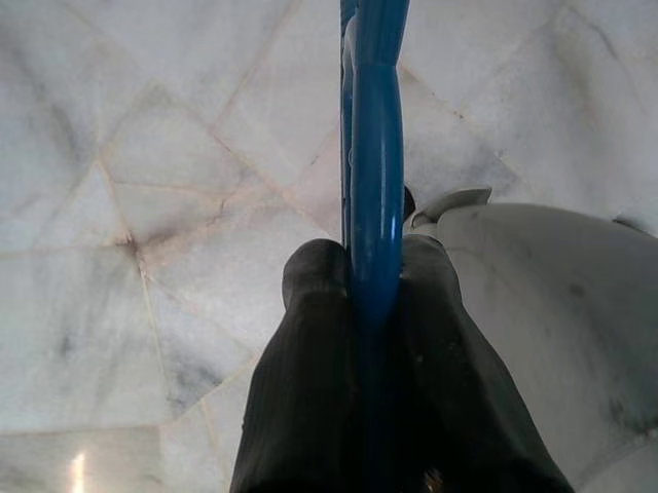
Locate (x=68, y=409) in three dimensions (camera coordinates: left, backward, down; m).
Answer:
(0.442, -0.679, 0.265)

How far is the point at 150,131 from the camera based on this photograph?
59.5 cm

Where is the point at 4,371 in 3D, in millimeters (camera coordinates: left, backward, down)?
(542, -671, 199)

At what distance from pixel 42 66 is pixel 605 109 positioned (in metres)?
0.797

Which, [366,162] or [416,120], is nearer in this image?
[366,162]

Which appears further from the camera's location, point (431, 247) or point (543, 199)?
point (543, 199)

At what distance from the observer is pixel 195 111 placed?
0.585 meters

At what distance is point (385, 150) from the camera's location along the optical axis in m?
0.068

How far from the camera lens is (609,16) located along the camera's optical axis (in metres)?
0.545

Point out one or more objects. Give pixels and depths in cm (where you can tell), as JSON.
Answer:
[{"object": "pale marble floor", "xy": [154, 154], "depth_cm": 60.0}, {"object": "blue plastic hanger", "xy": [374, 133]}]

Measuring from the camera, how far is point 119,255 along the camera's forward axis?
628mm

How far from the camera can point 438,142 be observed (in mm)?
579

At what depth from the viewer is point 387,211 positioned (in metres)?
0.068

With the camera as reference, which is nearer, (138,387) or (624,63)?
(624,63)

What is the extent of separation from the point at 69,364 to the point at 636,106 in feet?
3.057

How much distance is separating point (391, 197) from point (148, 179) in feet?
2.018

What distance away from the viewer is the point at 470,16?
549mm

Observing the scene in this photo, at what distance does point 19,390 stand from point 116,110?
1.609 feet
